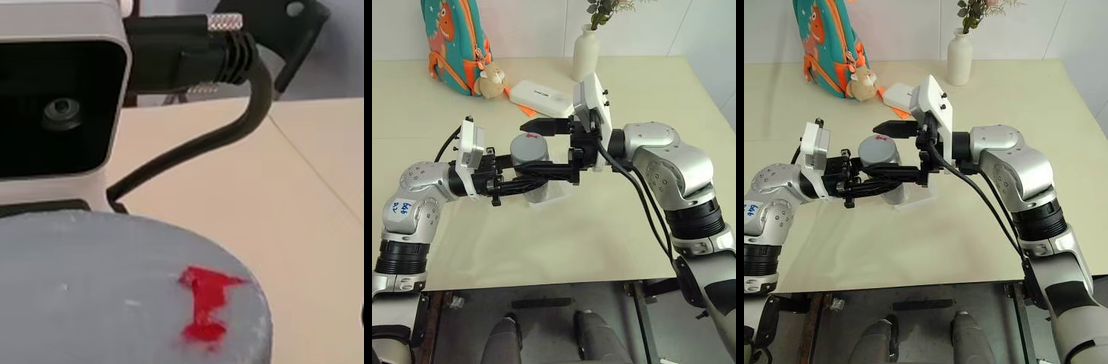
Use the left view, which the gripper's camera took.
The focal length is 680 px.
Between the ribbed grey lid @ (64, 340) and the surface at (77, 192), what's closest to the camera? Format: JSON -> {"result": "ribbed grey lid @ (64, 340)"}
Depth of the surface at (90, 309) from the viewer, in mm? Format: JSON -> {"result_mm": 74}
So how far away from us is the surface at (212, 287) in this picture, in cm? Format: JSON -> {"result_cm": 7.9}
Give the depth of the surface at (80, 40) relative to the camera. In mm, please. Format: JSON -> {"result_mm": 123}
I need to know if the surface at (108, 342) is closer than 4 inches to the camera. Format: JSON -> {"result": true}
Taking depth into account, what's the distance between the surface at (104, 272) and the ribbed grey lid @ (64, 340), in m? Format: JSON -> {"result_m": 0.014}
